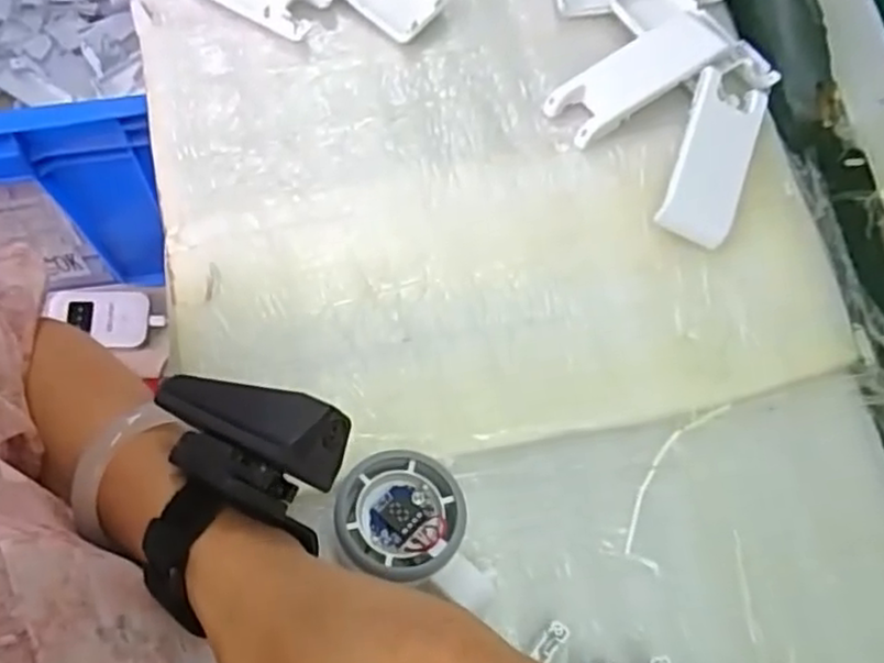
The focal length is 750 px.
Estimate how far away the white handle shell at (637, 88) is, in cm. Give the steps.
Edge pixels: (548, 117), (704, 15)
Actual span ≈ 10.7 cm
Apparent span = √((704 - 548)² + (117 - 15)²) = 186 px
Depth = focal length · actual span / apparent span = 750 · 10.7 / 186 = 43.1 cm
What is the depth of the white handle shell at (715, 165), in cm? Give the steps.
Edge pixels: (758, 56), (700, 248)
Actual span ≈ 11.2 cm
Apparent span = √((758 - 700)² + (248 - 56)²) = 201 px
Depth = focal length · actual span / apparent span = 750 · 11.2 / 201 = 41.8 cm
